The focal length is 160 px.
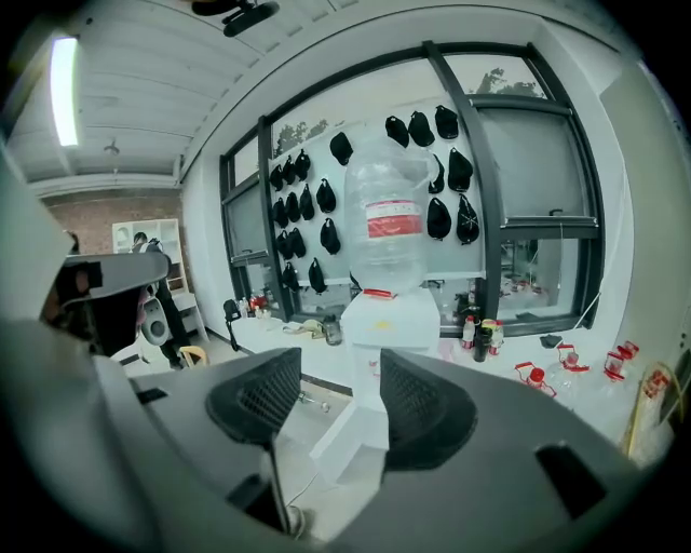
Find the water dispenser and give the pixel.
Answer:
(388, 323)

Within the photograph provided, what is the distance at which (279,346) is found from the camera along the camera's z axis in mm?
1246

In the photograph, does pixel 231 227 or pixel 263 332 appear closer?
pixel 263 332

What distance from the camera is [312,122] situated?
1.123m

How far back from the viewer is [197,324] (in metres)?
1.974

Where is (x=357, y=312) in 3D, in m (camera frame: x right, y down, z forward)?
(0.039, 0.129, 0.497)

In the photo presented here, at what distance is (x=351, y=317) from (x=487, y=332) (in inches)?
29.24

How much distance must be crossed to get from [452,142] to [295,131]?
52.29 inches

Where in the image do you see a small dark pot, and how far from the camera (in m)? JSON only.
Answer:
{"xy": [333, 331], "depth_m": 1.078}

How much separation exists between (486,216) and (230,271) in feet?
8.435

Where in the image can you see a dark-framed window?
[519,183]

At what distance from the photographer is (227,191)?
1781mm

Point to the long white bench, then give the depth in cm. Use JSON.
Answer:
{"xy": [270, 337], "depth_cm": 131.4}

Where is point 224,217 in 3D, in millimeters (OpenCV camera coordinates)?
(-1559, -689, 1769)

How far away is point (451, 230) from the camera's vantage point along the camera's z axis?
0.877 metres

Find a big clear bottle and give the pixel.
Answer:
(390, 211)

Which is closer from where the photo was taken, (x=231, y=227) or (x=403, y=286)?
(x=403, y=286)

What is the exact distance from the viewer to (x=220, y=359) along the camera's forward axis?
59.38 inches

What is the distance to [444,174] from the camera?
811 millimetres

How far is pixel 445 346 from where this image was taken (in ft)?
2.854

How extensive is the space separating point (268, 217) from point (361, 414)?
61.98 inches

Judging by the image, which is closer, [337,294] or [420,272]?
[420,272]
